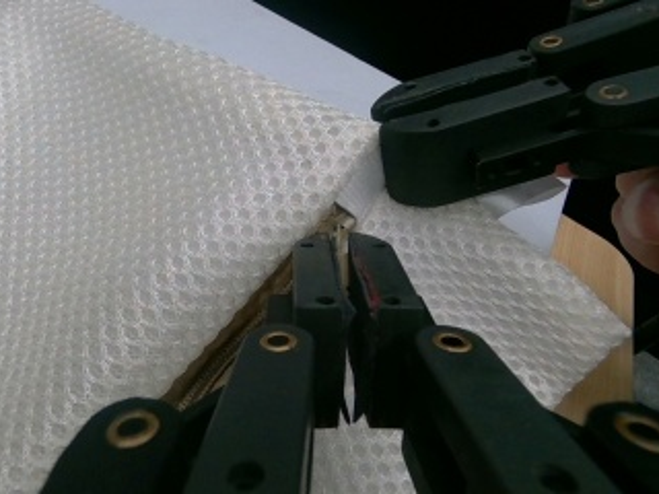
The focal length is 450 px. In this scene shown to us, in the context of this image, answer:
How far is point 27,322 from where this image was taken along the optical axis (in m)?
0.131

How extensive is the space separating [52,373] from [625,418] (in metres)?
0.130

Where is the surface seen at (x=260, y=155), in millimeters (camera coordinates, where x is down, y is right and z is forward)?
(-27, -20, 128)

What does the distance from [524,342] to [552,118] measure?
7.2 centimetres

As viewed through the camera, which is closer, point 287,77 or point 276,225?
point 276,225

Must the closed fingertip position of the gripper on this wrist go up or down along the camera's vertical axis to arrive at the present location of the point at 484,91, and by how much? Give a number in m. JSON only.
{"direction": "up", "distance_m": 0.051}

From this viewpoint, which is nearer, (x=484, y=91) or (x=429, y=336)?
(x=429, y=336)

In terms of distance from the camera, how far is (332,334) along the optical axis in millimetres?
73

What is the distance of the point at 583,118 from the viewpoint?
11.3 cm

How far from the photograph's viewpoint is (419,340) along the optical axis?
68mm

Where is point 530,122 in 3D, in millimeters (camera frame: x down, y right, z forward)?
(-31, 49, 113)

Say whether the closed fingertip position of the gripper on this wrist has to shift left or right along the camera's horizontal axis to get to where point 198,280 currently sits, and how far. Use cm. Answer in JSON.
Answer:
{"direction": "left", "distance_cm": 3.5}

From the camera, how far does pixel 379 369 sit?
0.074 m

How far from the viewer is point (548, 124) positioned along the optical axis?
11.4 cm

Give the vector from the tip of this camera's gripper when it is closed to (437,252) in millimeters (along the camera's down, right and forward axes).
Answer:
(-6, 34, 32)

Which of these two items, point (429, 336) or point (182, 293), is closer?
point (429, 336)

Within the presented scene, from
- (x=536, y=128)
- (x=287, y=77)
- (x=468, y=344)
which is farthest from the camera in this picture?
(x=287, y=77)

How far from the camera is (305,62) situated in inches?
12.92

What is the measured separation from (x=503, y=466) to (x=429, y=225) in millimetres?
103

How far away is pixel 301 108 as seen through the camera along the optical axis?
13.0 centimetres

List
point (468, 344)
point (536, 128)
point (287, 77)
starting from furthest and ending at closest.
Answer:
point (287, 77) > point (536, 128) > point (468, 344)

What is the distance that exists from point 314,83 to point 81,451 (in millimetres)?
296

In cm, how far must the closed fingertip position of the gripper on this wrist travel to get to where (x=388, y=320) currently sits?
4.2

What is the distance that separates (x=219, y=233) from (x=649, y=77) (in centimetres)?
11.1

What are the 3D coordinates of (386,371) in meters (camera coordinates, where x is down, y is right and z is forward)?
(0.021, 0.009, 0.075)

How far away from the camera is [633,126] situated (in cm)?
11.1
